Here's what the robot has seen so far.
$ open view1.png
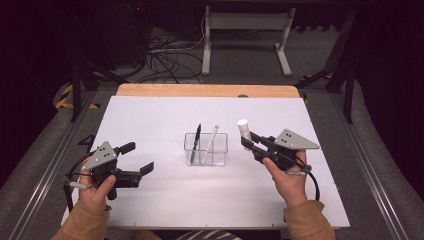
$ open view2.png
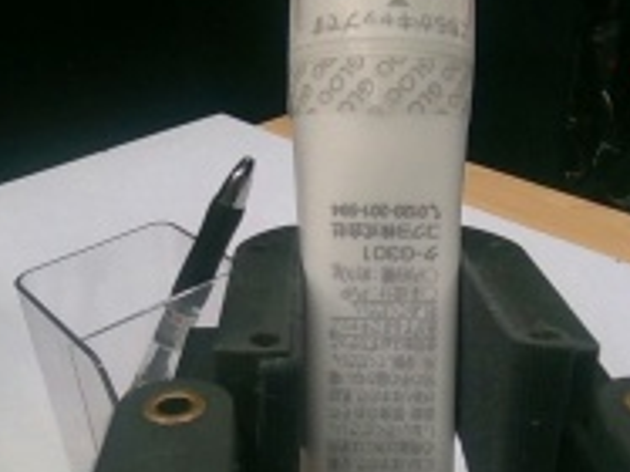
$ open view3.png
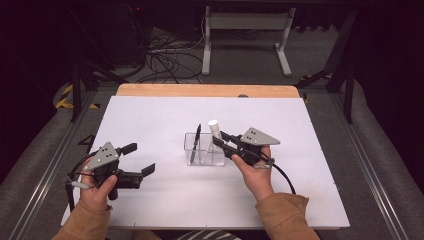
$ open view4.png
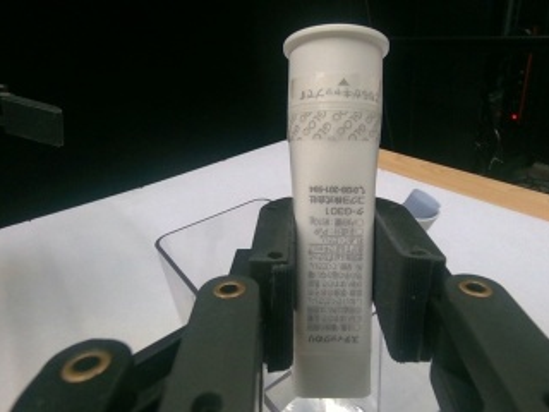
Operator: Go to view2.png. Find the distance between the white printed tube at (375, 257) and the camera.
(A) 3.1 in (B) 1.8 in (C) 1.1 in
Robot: (A)
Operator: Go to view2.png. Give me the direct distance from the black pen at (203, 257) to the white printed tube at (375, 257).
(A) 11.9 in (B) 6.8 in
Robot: (B)
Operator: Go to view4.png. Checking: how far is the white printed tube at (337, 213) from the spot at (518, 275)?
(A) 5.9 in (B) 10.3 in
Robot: (B)
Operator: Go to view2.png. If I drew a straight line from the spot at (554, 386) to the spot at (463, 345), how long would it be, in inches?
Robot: 0.6 in
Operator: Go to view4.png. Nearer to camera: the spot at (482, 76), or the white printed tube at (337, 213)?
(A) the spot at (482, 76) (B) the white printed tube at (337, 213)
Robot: (B)
